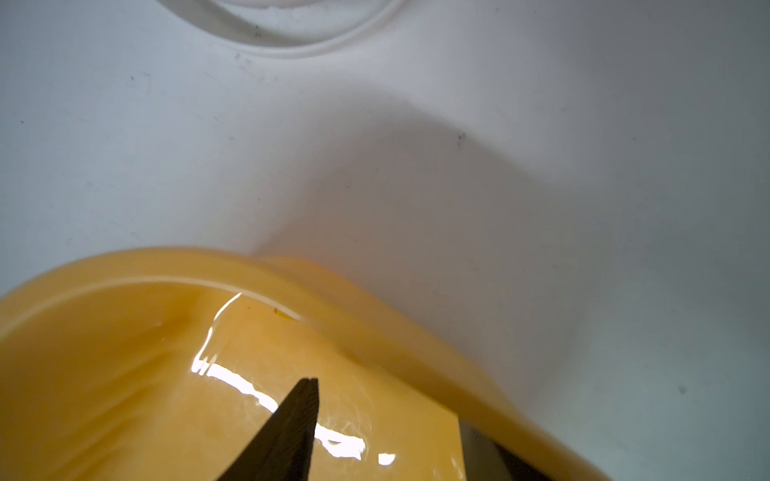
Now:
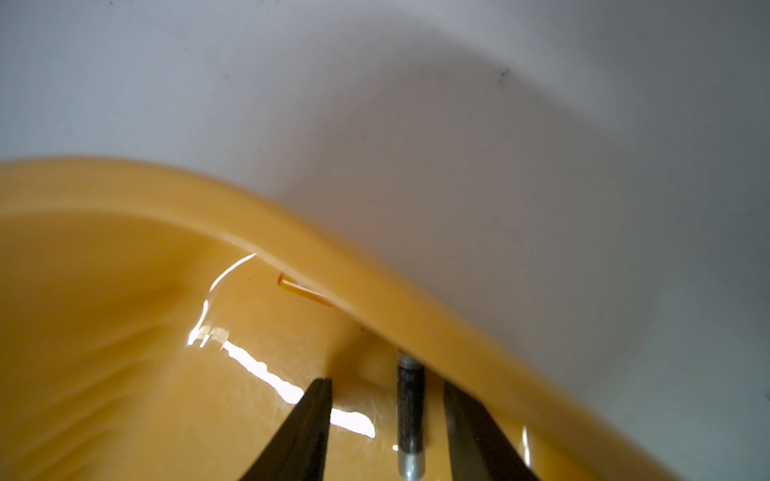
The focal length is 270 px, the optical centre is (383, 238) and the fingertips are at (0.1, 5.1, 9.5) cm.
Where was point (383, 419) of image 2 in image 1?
[367, 427]
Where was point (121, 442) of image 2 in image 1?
[131, 458]
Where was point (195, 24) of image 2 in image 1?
[204, 96]
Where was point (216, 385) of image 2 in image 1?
[218, 402]
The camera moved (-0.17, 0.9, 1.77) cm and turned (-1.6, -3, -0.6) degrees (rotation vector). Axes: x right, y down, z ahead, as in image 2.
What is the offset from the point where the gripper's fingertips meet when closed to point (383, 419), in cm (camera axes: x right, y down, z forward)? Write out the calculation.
Match in image 1: (367, 427)
Lens distortion: small
Corrected for the turn = (367, 427) rotated by (1.6, 3, 0.6) degrees = (379, 416)
Parallax in x = 379 − 383 = -4 px, too small to triangulate
Depth by eye ≈ 10.0 cm
Right of the camera ≈ 0.0 cm
Down from the camera ≈ 6.2 cm
From the fingertips = (right, down, depth) − fingertips = (0.0, 6.2, 10.0) − (0.1, 5.1, 9.5) = (-0.1, 1.1, 0.5) cm
Would the fingertips close on that exact spot? maybe
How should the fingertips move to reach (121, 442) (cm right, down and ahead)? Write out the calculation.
Match in image 1: (131, 458)
Lens distortion: small
Corrected for the turn = (131, 458) rotated by (1.6, 3, 0.6) degrees = (159, 434)
Parallax in x = 159 − 121 = 38 px
Pixels from centre = 159 − 383 = -224 px
Depth = (focal length × move right − pixels from centre × move ahead) / parallax = (270 × (-0.17) − (-224) × 1.77) / 38 = (-45.9 − (-396.48)) / 38 = 350.58 / 38 = 9.2 cm
Right of the camera ≈ -9.0 cm
Down from the camera ≈ 6.5 cm
From the fingertips = (right, down, depth) − fingertips = (-9.0, 6.5, 9.2) − (0.1, 5.1, 9.5) = (-9.1, 1.4, -0.3) cm
Would the fingertips close on that exact spot? no
